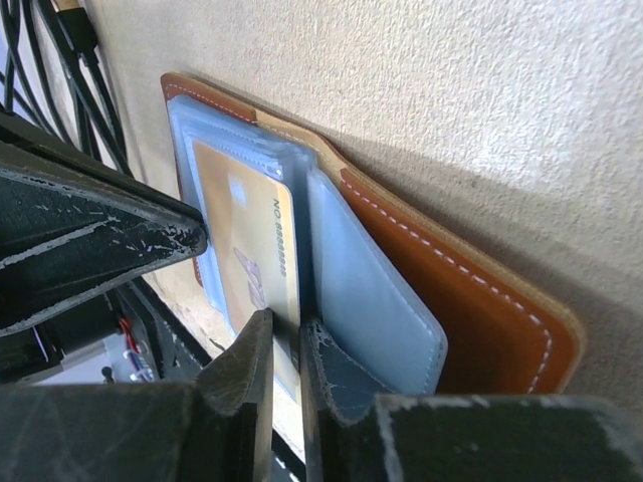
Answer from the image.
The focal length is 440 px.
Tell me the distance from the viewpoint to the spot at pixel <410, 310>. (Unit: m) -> It's roughly 0.091 metres from the lens.
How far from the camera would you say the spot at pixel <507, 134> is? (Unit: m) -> The camera is 0.077 metres from the spot at pixel <507, 134>.
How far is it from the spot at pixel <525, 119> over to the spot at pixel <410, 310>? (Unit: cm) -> I'd say 4.1 centimetres.
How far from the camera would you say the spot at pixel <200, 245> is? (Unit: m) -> It's 0.162 metres away.
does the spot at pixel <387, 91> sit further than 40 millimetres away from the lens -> yes
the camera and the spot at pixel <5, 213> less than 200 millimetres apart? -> yes
